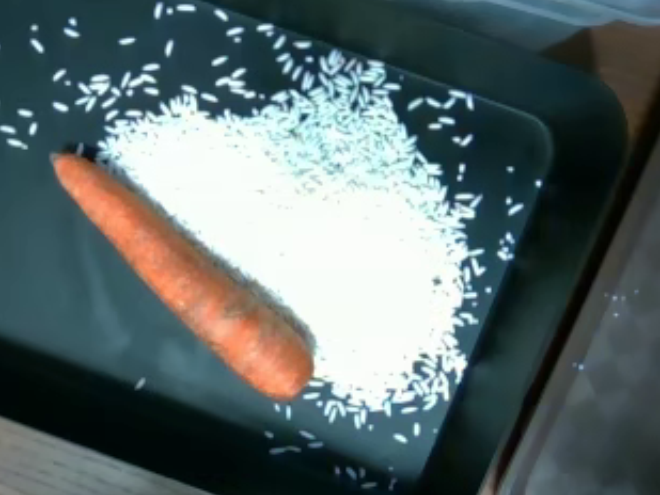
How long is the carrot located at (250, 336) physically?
about 13.3 cm
